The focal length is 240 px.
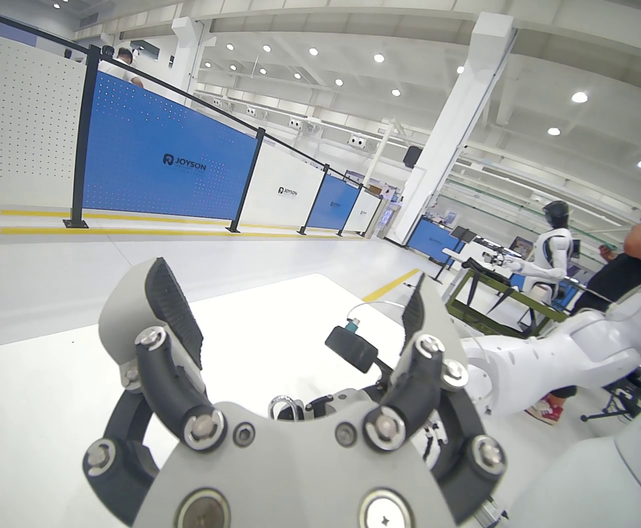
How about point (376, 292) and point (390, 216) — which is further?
point (390, 216)

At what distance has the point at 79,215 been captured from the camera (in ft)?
5.305

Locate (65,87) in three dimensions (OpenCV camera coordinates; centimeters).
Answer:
(-140.2, -106.0, 124.9)

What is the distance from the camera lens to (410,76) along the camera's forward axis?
6.363 metres

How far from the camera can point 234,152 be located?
2329 millimetres

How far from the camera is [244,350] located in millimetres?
456

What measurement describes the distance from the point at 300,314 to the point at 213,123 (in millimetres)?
2095

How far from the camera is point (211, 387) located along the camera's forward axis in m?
0.364

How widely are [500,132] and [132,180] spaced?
28.077 ft

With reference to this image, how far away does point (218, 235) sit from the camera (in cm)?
243.5

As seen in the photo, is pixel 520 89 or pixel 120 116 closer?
pixel 120 116

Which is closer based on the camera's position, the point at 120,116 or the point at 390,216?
the point at 120,116

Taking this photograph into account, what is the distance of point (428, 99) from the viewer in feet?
21.008

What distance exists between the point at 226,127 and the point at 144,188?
889mm

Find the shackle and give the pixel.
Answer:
(281,404)

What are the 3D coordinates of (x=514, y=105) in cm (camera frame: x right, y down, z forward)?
(556.6, -423.7, 580.8)

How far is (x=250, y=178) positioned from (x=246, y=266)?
110.0cm

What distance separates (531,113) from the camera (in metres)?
5.733
